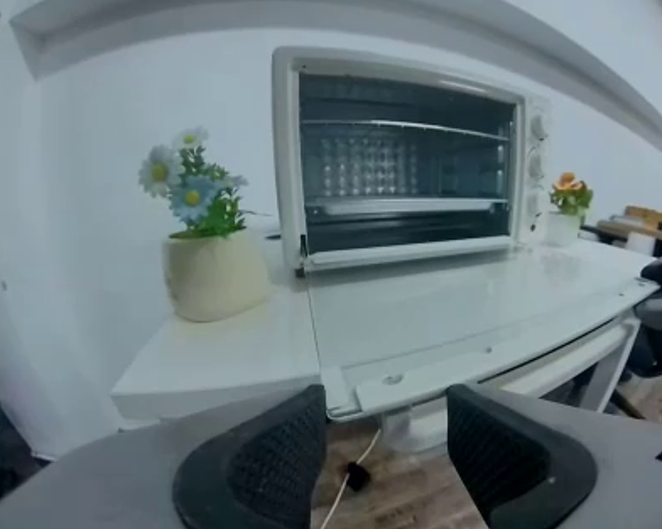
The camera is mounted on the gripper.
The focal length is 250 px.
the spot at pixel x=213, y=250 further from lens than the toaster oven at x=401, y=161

no

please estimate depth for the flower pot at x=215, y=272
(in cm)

The camera is separated from the flower pot at x=215, y=272 by 22.4 centimetres.

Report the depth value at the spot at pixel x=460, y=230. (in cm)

From the viewpoint of this photo, the spot at pixel x=460, y=230 is 35.0 centimetres away.

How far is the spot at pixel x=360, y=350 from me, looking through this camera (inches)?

From the viewpoint of this photo, the spot at pixel x=360, y=350 is 5.7 inches away.

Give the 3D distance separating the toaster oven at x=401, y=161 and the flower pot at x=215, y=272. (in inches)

The actual distance between the toaster oven at x=401, y=161 and the flower pot at x=215, y=272 is close to 17.6 inches.

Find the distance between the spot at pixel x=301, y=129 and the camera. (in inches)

From where the picture was taken, the spot at pixel x=301, y=129 is about 10.7 inches away.

